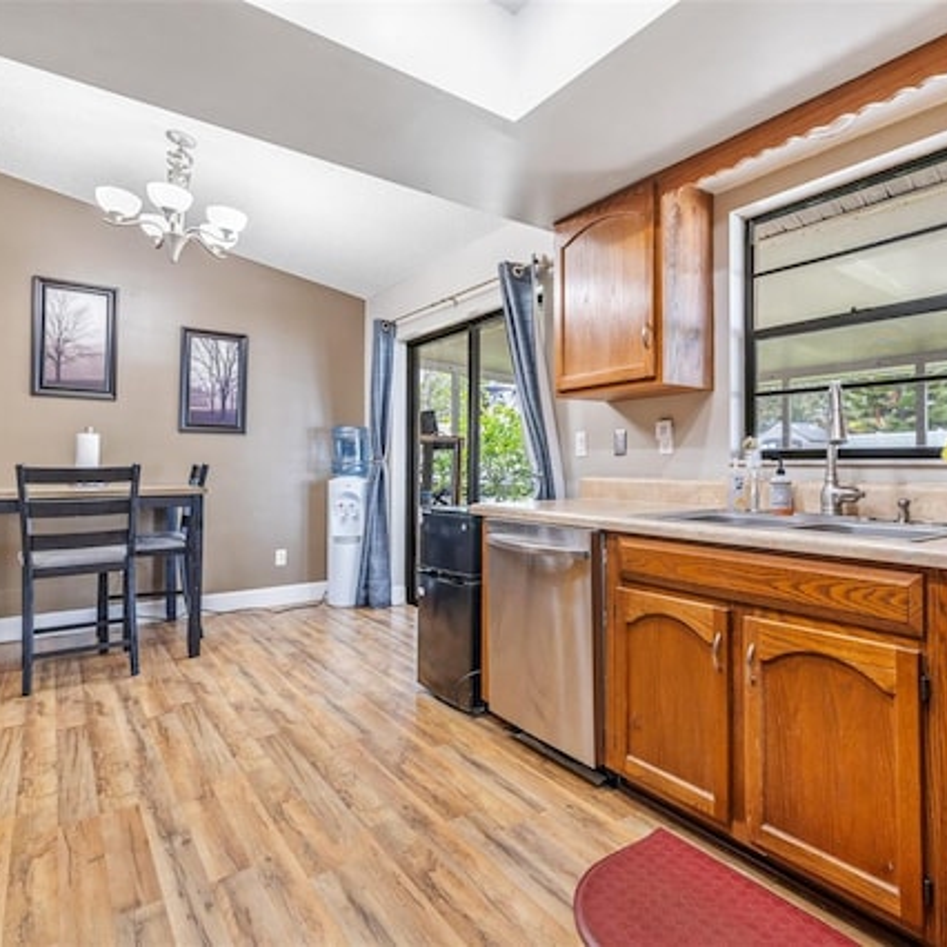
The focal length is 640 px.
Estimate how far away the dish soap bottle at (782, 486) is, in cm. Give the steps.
Edges: (780, 458), (781, 514)
Real size ≈ 19.4 cm
Size in pixels = √((781 - 780)² + (514 - 458)²) = 56 px
Distance = focal length × real size / size in pixels = 640 × 19.4 / 56 = 221.7 cm
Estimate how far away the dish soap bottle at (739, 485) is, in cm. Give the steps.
Edges: (740, 459), (740, 511)
Real size ≈ 19.2 cm
Size in pixels = 511 - 459 = 52 px
Distance = focal length × real size / size in pixels = 640 × 19.2 / 52 = 236.3 cm
